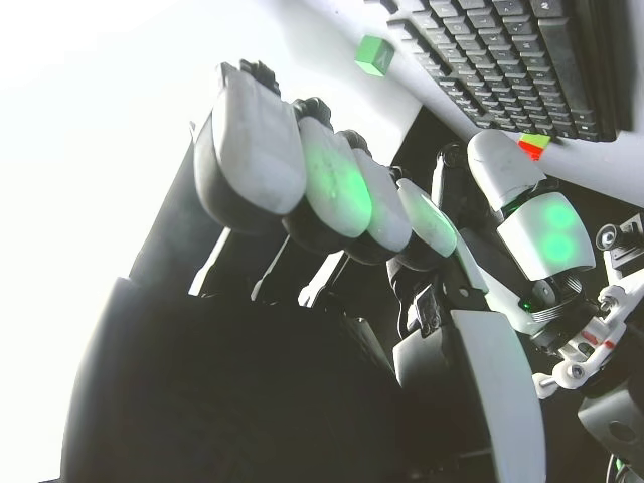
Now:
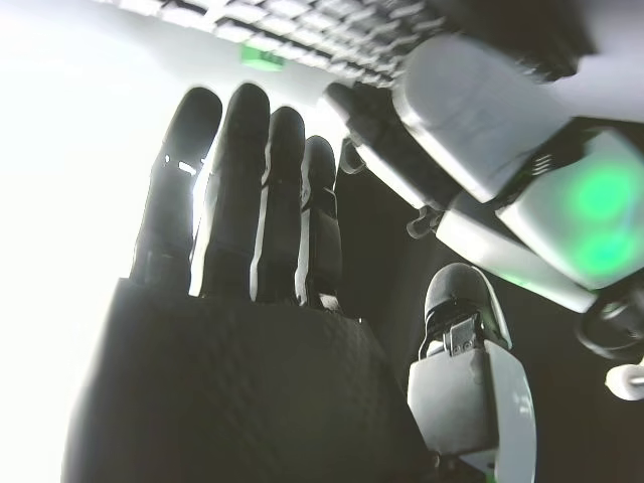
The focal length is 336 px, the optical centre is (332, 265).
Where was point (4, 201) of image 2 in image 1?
[120, 78]
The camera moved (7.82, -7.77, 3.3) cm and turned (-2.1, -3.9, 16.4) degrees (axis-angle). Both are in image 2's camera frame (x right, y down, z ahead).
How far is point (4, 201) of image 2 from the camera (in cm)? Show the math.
Match in image 1: (120, 78)
Lens distortion: too large to triangulate
Depth by eye: about 31.7 cm
